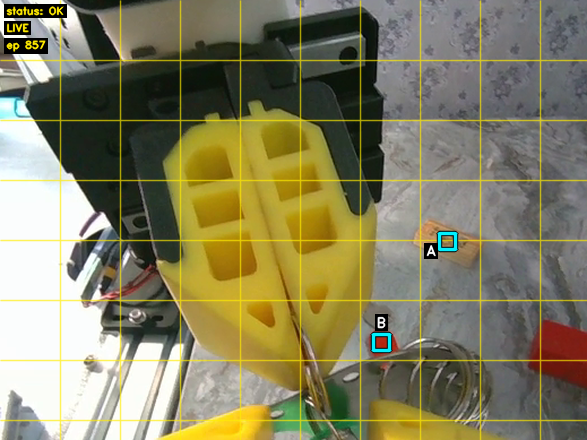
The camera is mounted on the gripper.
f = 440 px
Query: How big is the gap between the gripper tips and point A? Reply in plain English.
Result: Looks like 36.2 centimetres.
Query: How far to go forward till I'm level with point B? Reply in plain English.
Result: 22.9 centimetres in the pointing direction.
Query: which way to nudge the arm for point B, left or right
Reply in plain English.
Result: Pretty sure it's right.
